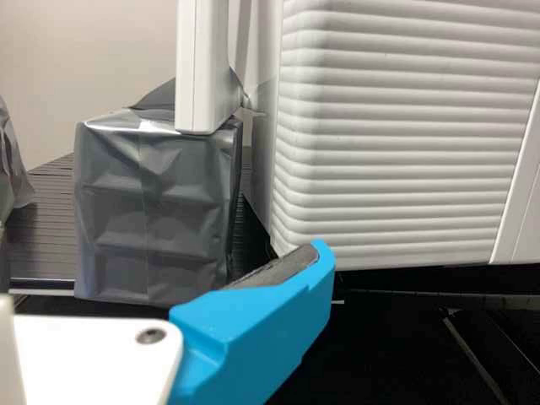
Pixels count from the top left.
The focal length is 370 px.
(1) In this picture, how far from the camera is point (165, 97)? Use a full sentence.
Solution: The range from the camera to point (165, 97) is 25.4cm.
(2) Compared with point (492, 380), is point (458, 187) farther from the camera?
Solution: no
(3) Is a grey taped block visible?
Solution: yes
